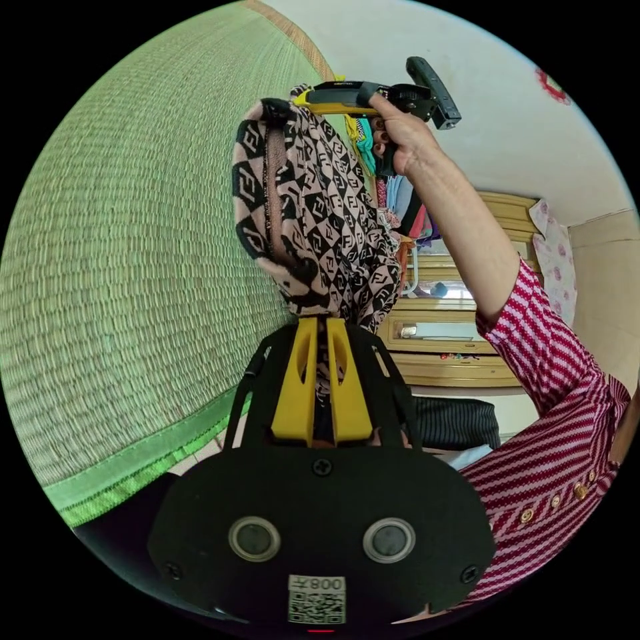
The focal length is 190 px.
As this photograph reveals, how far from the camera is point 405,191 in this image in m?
0.893
